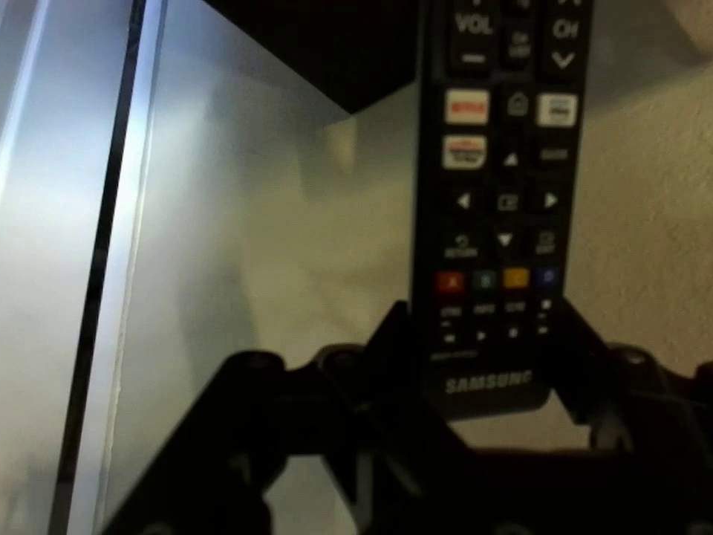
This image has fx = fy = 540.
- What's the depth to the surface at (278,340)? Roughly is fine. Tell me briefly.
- About 47cm from the camera.
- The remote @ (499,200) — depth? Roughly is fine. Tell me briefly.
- The camera is 13cm from the remote @ (499,200).
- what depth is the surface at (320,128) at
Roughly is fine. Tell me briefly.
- Depth: 51cm.
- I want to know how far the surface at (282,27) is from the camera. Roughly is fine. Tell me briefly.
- The depth is 39cm.
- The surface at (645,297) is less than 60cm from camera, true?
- Yes
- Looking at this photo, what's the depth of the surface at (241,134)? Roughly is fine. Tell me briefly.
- The camera is 59cm from the surface at (241,134).
